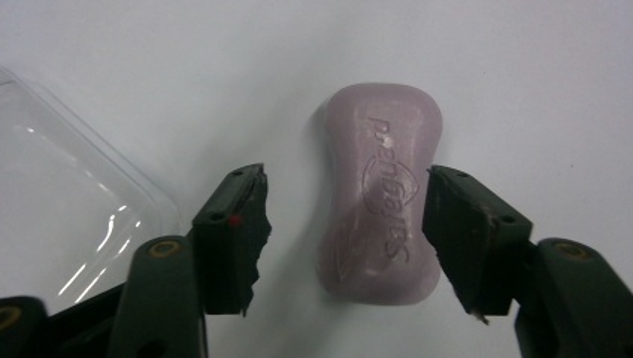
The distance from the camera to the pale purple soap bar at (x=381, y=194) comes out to 13cm.
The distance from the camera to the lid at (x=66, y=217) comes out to 16cm.
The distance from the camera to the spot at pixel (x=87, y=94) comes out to 17cm.
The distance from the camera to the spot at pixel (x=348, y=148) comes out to 13cm.
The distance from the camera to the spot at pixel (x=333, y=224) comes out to 13cm.
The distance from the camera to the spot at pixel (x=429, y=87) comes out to 17cm.
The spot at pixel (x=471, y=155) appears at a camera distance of 16cm.
